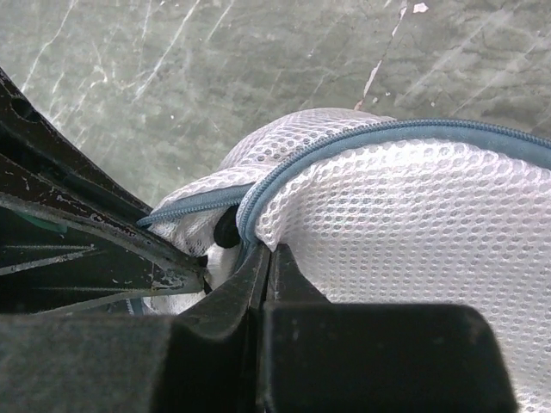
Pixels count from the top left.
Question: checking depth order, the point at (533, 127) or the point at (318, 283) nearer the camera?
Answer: the point at (318, 283)

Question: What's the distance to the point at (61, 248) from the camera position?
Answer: 12.6 cm

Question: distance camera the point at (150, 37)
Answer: 33.3 cm

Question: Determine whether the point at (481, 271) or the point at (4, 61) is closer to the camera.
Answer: the point at (481, 271)

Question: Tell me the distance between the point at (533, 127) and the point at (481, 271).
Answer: 12.6 cm

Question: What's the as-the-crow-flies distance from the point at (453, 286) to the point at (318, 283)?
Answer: 5.0 cm

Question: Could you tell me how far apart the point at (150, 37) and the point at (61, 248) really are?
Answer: 26.7 cm

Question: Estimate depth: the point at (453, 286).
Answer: 13.2 cm

